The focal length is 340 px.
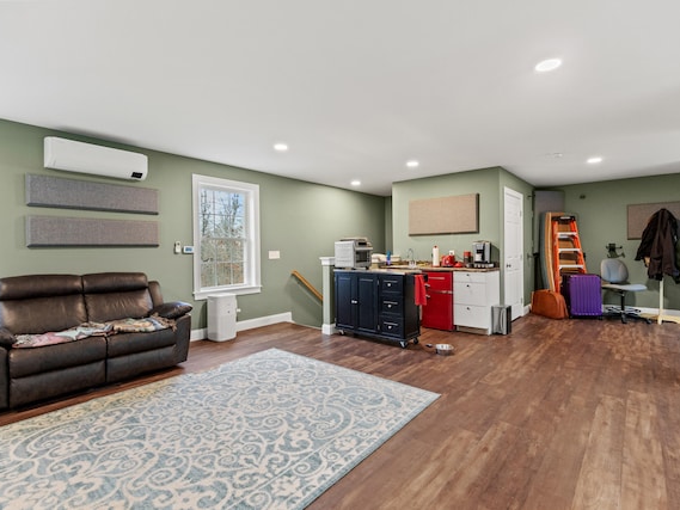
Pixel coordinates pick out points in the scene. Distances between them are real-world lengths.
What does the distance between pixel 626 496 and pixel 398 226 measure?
195 inches

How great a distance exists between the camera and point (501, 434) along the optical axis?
2322 mm

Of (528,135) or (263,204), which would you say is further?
(263,204)

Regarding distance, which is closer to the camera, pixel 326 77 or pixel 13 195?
pixel 326 77

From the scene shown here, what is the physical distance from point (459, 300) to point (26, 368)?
4.92 m

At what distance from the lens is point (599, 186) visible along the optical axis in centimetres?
669

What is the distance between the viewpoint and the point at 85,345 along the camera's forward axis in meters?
2.92

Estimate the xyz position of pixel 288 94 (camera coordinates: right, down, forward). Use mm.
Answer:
(-430, -1332, 2859)

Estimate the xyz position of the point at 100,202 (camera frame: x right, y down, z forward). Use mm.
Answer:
(-2700, -593, 3843)

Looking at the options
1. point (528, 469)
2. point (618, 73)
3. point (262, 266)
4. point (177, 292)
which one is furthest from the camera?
point (262, 266)

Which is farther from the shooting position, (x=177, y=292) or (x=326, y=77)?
(x=177, y=292)

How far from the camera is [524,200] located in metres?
6.38

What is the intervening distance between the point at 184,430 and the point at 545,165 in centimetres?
579

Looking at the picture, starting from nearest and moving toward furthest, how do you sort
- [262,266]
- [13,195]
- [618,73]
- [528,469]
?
[528,469], [618,73], [13,195], [262,266]

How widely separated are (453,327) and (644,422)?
277 centimetres

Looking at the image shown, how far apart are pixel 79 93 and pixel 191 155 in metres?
1.83

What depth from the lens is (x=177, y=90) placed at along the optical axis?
276cm

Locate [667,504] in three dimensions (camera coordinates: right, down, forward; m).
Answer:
(1.59, 1.21, 1.70)

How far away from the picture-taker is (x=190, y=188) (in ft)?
15.5

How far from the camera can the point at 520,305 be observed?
20.3 feet

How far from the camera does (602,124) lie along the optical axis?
11.9 ft

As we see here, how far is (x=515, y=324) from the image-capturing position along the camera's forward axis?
5.67 m

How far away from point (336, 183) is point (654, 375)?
16.9 feet
